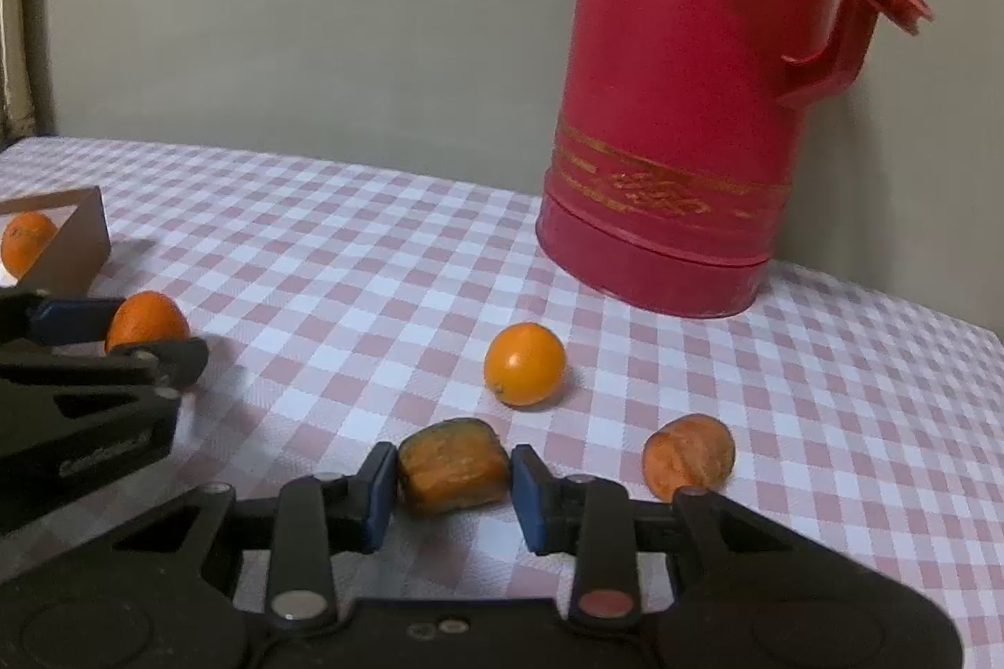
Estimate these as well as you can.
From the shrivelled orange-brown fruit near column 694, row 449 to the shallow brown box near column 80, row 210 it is 31.2 centimeters.
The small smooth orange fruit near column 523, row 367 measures 3.1 centimeters across.
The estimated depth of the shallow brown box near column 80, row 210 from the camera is 22.6 centimeters.
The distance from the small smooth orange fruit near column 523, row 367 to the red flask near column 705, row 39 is 16.9 centimeters.
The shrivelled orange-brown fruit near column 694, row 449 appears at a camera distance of 15.8 centimeters.
